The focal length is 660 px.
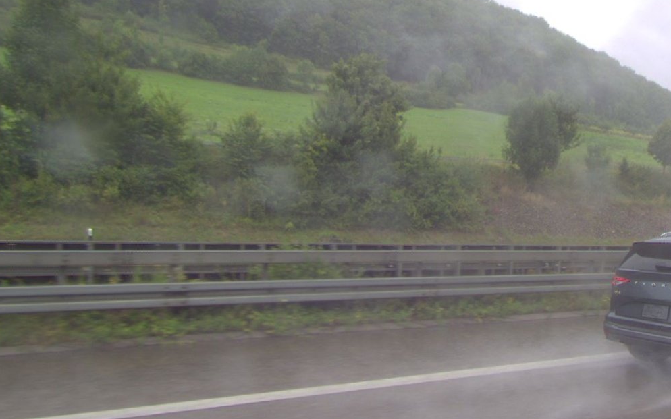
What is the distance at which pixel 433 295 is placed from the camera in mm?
11371

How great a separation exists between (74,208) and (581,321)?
29.0 meters

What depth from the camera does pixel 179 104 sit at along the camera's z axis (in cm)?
3471

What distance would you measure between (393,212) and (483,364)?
1201 inches

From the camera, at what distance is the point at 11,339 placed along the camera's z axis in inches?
337

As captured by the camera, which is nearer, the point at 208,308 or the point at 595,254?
the point at 595,254

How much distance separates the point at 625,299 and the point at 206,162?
105ft

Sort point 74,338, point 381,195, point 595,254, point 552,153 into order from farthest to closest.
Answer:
point 552,153
point 381,195
point 74,338
point 595,254

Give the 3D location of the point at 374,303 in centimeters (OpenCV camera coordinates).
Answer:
(65, 147, 1068)

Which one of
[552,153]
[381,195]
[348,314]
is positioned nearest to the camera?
[348,314]

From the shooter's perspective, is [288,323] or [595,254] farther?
[288,323]

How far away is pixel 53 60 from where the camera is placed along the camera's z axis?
32560mm

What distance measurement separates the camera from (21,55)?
33.0m

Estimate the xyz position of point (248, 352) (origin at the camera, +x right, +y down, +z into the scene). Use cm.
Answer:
(-120, 195, 962)

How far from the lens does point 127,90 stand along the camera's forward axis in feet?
115

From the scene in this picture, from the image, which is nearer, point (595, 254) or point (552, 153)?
point (595, 254)

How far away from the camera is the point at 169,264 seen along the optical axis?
9.67 meters

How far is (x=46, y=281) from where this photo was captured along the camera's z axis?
28.5ft

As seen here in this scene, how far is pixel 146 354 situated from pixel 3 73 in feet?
91.7

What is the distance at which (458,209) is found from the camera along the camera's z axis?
126 feet

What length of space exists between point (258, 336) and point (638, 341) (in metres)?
5.75

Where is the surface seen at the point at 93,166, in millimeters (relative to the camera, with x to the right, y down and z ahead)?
(-11018, -1842, 32457)

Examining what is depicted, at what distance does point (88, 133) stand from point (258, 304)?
2495cm
